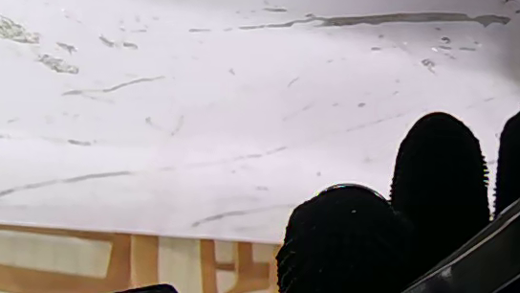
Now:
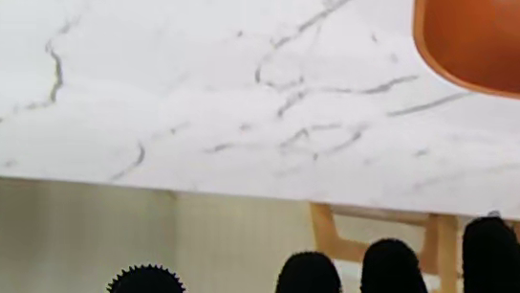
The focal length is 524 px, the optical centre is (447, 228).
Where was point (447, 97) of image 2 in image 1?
out of view
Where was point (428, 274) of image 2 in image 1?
out of view
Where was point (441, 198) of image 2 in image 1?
[49, 211]
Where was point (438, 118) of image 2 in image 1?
out of view
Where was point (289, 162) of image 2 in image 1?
out of view
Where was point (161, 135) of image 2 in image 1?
out of view
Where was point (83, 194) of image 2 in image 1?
out of view
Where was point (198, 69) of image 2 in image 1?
out of view
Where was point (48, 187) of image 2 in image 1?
out of view
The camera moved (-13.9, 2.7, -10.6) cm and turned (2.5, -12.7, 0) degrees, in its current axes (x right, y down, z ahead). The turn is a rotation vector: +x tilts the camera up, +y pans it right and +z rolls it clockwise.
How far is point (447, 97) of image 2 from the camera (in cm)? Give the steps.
In image 1: out of view, so can't triangulate
Depth by eye: about 26.4 cm
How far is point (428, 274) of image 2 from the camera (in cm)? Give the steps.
In image 1: out of view, so can't triangulate
Depth by eye: about 54.2 cm
